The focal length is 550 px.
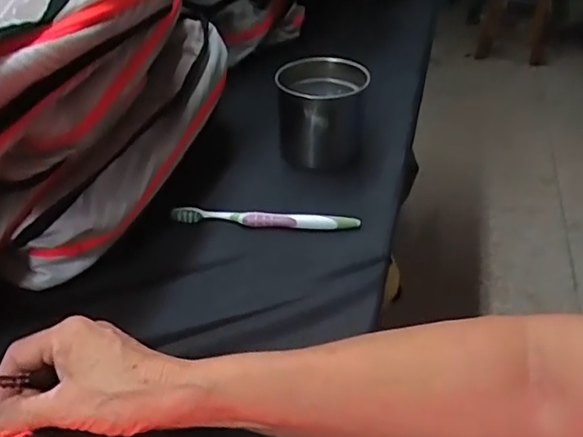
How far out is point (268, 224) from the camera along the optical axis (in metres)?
0.542

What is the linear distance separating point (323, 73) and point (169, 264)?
0.984 ft

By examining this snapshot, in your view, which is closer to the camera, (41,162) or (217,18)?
(41,162)

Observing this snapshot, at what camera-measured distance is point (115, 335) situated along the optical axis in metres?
0.343

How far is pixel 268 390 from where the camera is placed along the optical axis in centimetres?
32.6

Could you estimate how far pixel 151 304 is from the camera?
0.470m

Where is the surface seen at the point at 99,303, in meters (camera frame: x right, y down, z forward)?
(-0.164, 0.072, 0.459)

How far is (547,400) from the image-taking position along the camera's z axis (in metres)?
0.310

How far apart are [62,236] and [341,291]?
0.780 feet

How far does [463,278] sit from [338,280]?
48.11 inches

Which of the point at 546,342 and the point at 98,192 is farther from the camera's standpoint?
the point at 98,192

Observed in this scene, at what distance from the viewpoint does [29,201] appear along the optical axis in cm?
43.9

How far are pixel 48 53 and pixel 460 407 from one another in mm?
330

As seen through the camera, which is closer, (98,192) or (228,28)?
(98,192)

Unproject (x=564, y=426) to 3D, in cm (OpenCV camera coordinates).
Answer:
(14.9, 11.4, 30.8)

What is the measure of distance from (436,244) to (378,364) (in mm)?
1318

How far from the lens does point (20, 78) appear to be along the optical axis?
328mm

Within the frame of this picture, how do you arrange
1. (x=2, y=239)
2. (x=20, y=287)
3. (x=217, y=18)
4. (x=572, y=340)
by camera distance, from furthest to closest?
(x=217, y=18) > (x=20, y=287) > (x=2, y=239) > (x=572, y=340)

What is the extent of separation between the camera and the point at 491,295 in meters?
1.529

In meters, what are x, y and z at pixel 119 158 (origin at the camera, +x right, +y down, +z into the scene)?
(-0.156, -0.055, 0.492)

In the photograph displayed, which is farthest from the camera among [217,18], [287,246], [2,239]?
[217,18]

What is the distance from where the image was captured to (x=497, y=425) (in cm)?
31.8

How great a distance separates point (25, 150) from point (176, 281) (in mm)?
168
